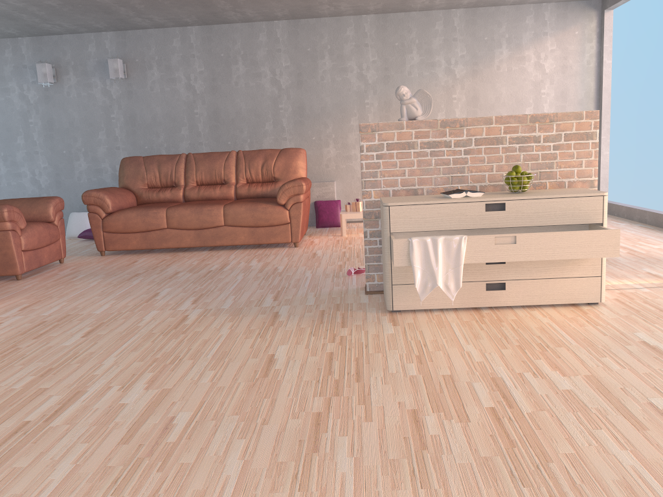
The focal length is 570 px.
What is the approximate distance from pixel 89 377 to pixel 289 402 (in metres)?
0.95

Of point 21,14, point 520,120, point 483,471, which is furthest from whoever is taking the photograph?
point 21,14

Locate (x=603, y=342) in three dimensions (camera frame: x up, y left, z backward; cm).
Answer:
(-42, -121, -256)

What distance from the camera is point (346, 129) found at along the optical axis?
277 inches

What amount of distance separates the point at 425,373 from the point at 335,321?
851 millimetres

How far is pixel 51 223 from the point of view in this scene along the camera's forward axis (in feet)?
17.1

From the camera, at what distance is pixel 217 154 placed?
6229 mm

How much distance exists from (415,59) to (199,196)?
3.05 meters

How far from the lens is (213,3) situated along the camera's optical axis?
5941 mm

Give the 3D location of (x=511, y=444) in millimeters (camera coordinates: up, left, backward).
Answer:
(-592, -545, -1736)

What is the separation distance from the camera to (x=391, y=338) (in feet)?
9.04

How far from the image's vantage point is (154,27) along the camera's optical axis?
22.5 ft

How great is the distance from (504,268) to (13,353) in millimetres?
2550

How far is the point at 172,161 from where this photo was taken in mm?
6228

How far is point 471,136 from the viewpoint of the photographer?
343 centimetres

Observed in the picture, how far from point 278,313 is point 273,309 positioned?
11 centimetres

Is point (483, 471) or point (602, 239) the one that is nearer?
point (483, 471)

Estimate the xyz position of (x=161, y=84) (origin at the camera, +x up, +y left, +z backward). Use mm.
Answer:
(2012, 2084, -7040)

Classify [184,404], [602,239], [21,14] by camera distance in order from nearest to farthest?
1. [184,404]
2. [602,239]
3. [21,14]

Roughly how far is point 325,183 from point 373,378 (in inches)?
192

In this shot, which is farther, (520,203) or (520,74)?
(520,74)

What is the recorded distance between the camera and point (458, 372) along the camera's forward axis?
7.56 ft

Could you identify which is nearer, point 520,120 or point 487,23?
point 520,120
